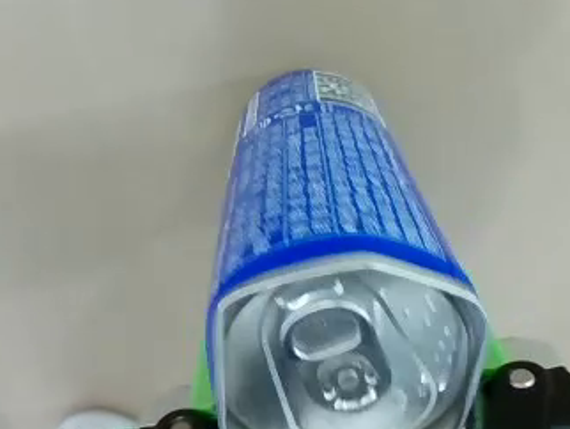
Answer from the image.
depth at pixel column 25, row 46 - 21 centimetres.
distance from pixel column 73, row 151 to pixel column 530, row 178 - 17 centimetres.
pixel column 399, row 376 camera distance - 11 centimetres.
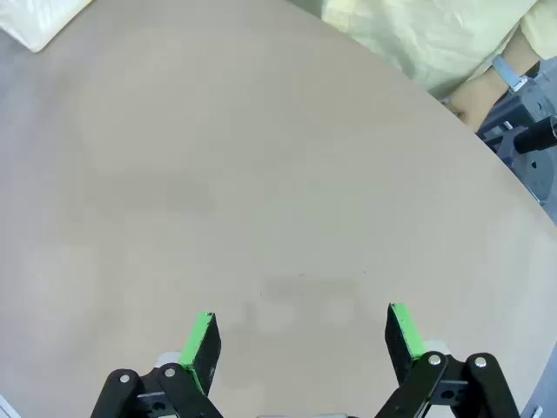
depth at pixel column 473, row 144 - 33 centimetres.
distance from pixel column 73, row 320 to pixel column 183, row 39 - 32 centimetres.
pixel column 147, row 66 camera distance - 30 centimetres.
